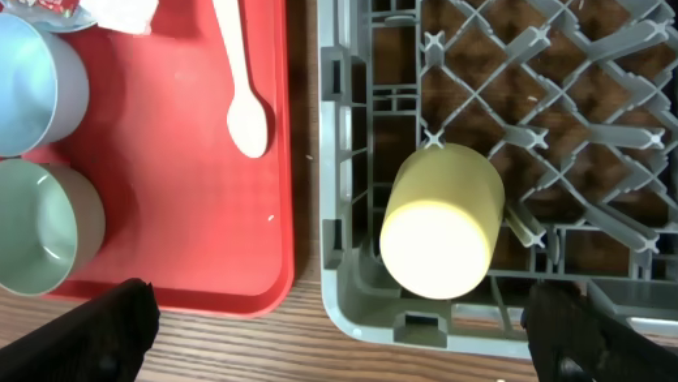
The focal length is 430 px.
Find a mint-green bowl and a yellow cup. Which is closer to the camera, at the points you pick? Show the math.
Mint-green bowl: at (37, 226), depth ≈ 40.3 cm
Yellow cup: at (438, 223), depth ≈ 20.1 cm
Depths: 20.1 < 40.3
Closer: yellow cup
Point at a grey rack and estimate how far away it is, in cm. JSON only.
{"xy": [361, 313], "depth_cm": 25.0}
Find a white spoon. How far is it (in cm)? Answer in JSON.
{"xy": [240, 61], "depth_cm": 34.1}
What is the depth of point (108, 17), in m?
0.339
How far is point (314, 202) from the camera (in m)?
0.342
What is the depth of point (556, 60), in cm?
29.2
